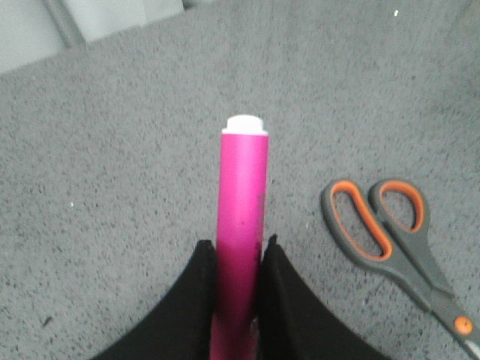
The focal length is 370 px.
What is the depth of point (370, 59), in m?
0.395
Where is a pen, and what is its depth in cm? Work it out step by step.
Location: (244, 146)
Opposite edges: (216, 236), (261, 239)
Size in pixels = sqrt((261 - 216)^2 + (239 - 236)^2) = 45 px
Actual size: about 1.3 cm
Distance from the camera = focal length * actual size / size in pixels = 370 * 1.3 / 45 = 10.7 cm
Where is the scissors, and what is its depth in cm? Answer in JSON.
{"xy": [406, 260], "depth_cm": 24.9}
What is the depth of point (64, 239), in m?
0.263
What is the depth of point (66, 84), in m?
0.365
